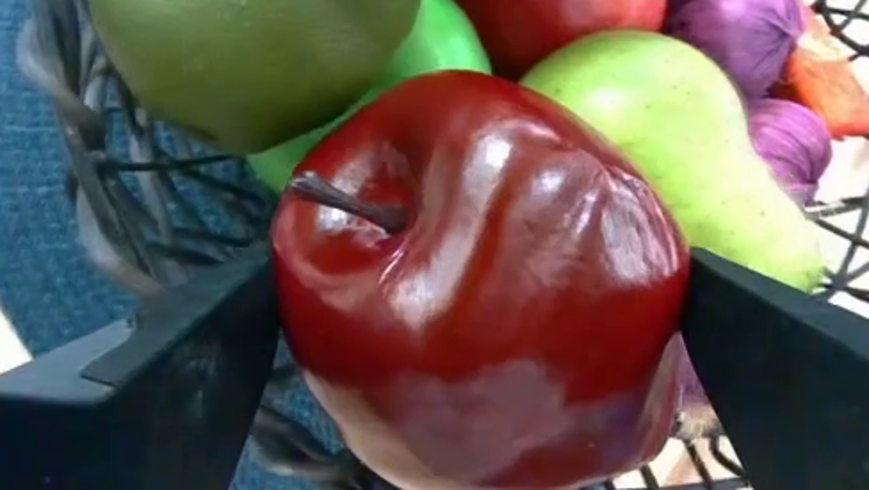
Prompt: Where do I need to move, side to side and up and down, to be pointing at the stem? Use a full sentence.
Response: To center the stem on the tool axis, the gripper moves 26 millimeters to the left and 19 millimeters up.

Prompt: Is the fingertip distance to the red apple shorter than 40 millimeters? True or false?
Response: true

